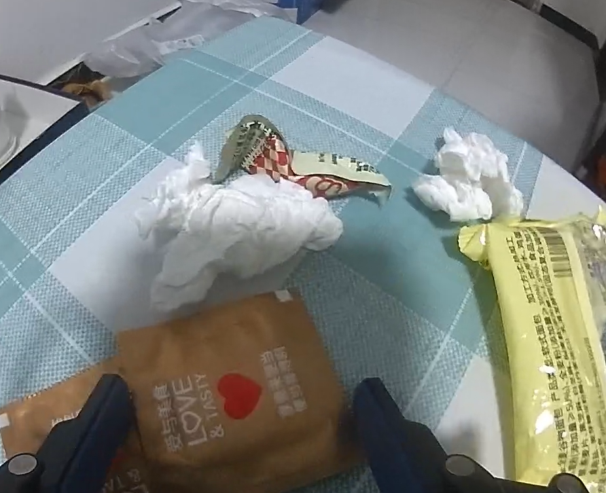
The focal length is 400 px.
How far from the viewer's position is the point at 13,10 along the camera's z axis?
54.8 cm

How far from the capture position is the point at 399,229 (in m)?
0.153

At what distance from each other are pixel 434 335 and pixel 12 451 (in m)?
0.145

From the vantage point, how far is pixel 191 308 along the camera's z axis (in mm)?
125

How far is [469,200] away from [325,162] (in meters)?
0.054

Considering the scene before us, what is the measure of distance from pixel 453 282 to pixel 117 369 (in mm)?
120

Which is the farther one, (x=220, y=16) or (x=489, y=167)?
(x=220, y=16)

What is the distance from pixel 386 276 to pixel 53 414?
4.75 inches

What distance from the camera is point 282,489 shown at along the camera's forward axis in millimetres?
98

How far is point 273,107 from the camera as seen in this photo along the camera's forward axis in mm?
183

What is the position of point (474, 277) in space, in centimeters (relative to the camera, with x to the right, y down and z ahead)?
(6.6, 1.1, 14.5)

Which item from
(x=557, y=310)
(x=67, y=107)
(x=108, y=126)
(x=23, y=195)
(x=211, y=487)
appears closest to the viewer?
(x=211, y=487)

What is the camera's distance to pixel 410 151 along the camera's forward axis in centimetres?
17.7

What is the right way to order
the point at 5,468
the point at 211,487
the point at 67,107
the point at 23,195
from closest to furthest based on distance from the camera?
the point at 5,468
the point at 211,487
the point at 23,195
the point at 67,107

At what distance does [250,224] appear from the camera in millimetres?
121

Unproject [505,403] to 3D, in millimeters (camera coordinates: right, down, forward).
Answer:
(73, 52, 121)

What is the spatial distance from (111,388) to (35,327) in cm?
4.8

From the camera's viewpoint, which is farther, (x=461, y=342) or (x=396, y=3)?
(x=396, y=3)

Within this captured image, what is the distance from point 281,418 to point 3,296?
0.110 m

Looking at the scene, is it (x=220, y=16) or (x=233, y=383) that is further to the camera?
(x=220, y=16)

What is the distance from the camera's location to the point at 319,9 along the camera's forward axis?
3.726 ft

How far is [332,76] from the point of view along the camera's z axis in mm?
202

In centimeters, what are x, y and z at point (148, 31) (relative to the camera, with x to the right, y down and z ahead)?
(-31.5, -47.5, 74.1)
